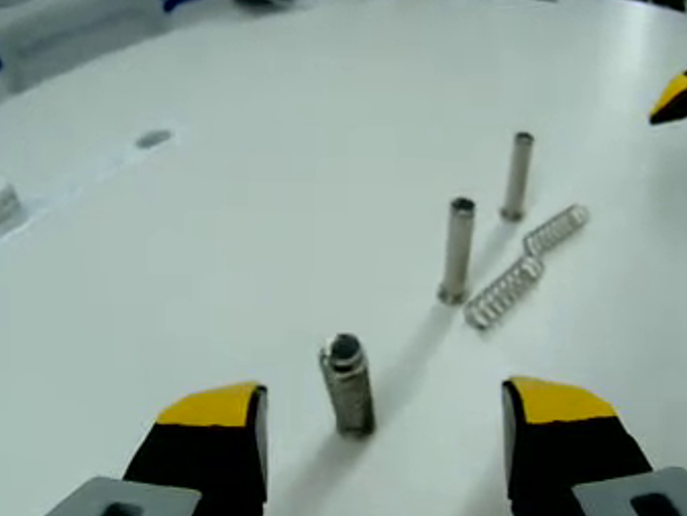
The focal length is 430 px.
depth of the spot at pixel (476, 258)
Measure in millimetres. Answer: 240 mm.
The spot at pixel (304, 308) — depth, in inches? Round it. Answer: 9 in.
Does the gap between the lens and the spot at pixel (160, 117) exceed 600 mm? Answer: Nope.
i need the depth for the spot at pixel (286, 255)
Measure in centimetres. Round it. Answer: 26 cm.
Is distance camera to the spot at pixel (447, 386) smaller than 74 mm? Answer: Nope.
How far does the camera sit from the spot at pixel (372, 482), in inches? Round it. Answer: 6 in.
